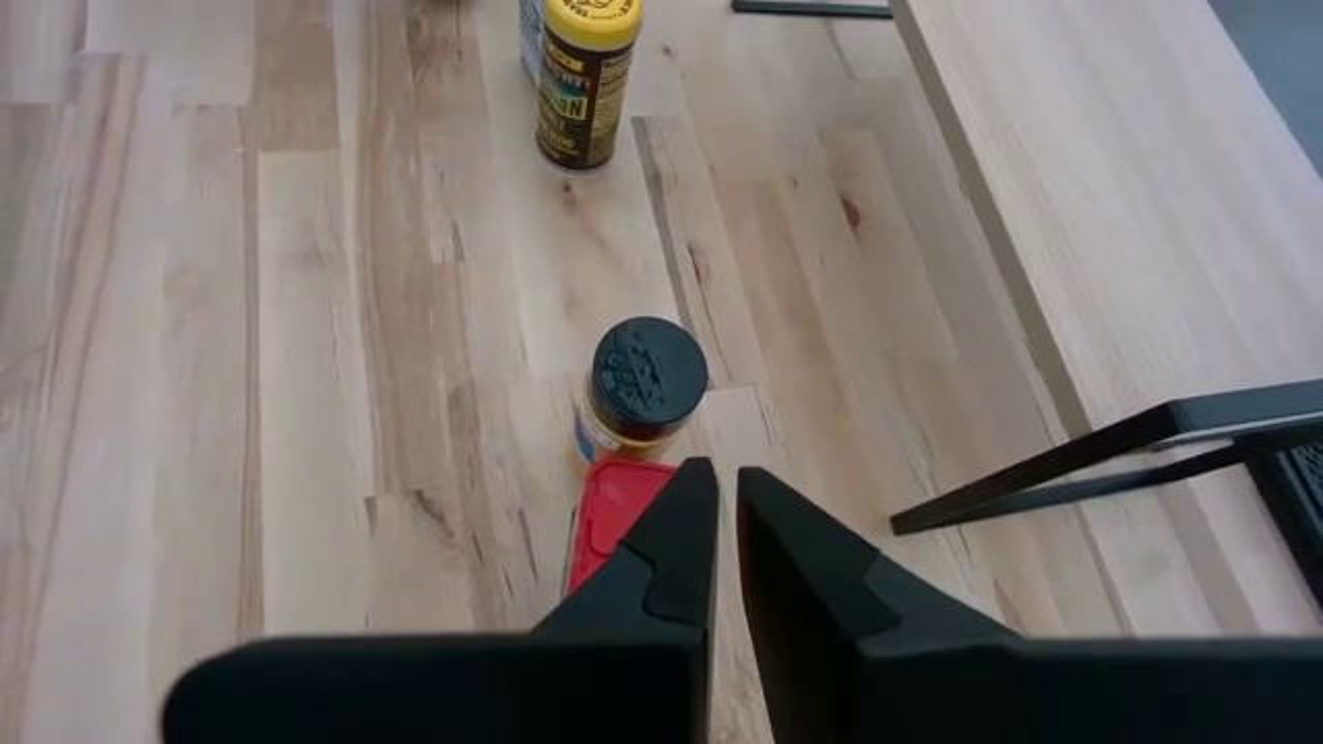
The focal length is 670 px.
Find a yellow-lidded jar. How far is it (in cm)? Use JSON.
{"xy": [590, 32], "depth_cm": 32.4}
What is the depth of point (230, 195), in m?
0.367
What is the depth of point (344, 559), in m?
0.311
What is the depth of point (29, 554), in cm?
28.7
